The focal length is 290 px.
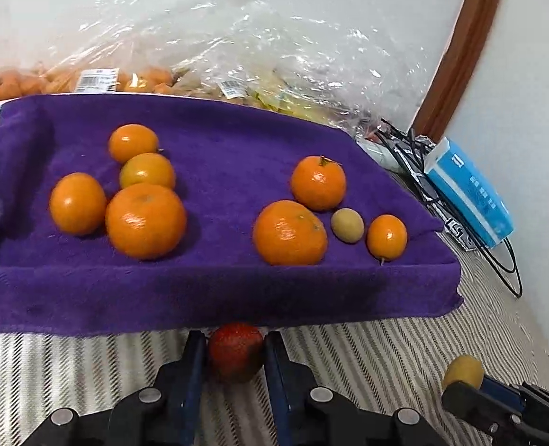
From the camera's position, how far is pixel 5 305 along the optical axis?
0.247 feet

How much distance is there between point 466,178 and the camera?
1.095 ft

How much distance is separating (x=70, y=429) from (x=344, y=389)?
12.6 cm

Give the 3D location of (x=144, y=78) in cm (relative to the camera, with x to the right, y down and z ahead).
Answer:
(-14.0, -17.2, 28.2)

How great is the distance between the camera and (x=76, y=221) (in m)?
0.122

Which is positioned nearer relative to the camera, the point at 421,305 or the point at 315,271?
the point at 315,271

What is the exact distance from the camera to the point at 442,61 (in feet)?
1.711

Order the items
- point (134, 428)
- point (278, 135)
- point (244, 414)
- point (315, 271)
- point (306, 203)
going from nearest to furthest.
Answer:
point (134, 428) < point (244, 414) < point (315, 271) < point (306, 203) < point (278, 135)

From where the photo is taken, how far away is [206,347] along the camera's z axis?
0.350ft

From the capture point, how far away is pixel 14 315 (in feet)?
0.262

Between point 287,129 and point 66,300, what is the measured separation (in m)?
0.265

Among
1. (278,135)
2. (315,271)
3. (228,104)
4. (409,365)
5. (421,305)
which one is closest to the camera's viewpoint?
(315,271)

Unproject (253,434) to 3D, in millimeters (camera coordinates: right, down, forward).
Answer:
(-6, 87, 98)

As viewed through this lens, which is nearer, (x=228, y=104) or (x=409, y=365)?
(x=409, y=365)

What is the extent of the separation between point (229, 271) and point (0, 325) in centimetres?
10.9

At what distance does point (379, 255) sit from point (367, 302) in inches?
2.32

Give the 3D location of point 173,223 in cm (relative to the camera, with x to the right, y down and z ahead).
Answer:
(-4.9, 0.0, 13.6)

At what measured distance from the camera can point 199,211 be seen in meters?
0.184

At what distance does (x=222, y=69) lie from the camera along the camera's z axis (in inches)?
12.27

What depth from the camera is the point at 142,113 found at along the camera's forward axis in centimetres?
23.2

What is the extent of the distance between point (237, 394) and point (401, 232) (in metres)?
0.161

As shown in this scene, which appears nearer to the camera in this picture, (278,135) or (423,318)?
(423,318)

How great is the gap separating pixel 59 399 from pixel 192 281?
0.252 ft
